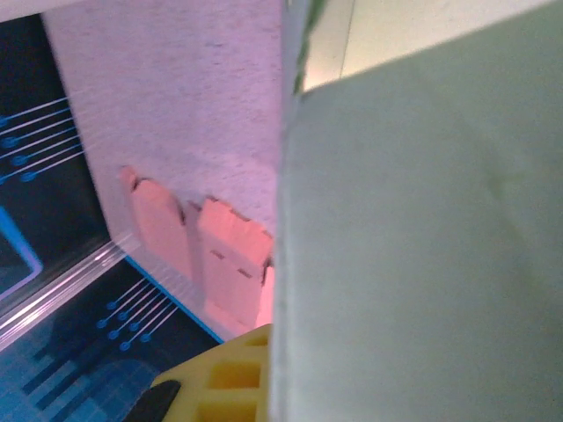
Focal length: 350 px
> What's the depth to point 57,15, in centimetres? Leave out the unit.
37
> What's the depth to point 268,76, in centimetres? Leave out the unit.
25
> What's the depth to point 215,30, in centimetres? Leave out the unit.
26
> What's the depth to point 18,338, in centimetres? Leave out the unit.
69
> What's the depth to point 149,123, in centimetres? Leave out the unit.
39
